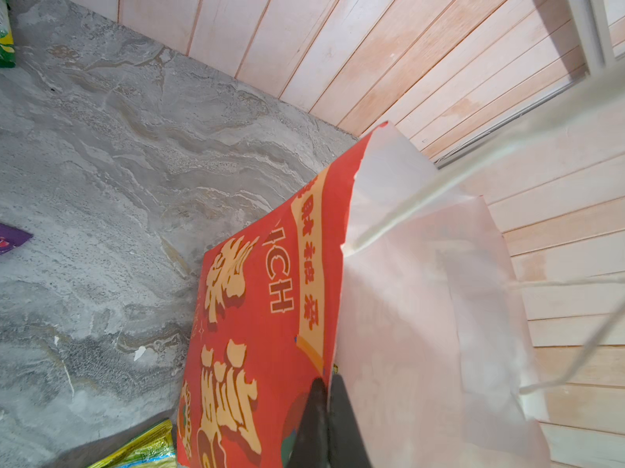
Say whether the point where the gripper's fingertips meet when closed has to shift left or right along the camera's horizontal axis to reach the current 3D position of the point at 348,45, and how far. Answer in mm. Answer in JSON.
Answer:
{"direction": "right", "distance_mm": 52}

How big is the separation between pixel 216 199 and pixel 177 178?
0.049m

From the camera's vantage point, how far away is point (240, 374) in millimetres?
127

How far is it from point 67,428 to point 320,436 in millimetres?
276

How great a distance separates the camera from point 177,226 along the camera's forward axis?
0.318 metres

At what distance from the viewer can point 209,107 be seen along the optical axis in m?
0.391

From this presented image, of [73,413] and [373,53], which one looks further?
[373,53]

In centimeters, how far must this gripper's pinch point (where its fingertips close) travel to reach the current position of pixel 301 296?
3.3

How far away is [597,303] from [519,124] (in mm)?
366

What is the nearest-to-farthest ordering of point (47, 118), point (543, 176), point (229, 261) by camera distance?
point (229, 261)
point (47, 118)
point (543, 176)

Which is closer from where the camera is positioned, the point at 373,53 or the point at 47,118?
the point at 47,118

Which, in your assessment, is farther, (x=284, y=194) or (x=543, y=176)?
(x=543, y=176)

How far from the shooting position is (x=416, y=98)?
1.690ft

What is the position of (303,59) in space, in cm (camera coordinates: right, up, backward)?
(-1.3, 25.5, -42.0)

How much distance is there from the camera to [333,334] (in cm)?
8.0

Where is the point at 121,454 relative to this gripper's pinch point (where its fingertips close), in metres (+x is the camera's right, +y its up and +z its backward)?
(-0.165, -0.120, -0.132)

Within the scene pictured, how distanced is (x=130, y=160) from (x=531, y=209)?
29.13 inches

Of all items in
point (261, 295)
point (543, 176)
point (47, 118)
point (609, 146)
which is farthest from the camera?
point (543, 176)

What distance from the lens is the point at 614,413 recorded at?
0.434 meters

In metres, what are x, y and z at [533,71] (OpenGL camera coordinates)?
(0.418, 0.288, -0.480)

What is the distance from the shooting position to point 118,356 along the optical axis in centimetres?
25.5

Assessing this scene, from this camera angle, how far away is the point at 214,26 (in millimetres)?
367

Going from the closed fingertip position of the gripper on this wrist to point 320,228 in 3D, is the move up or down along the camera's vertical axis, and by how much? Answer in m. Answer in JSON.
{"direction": "up", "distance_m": 0.055}

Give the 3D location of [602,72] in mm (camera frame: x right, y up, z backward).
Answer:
(488, 254, -420)

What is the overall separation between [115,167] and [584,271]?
785 mm

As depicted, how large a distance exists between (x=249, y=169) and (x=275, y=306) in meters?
0.319

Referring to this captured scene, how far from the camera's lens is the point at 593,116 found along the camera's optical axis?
0.489 meters
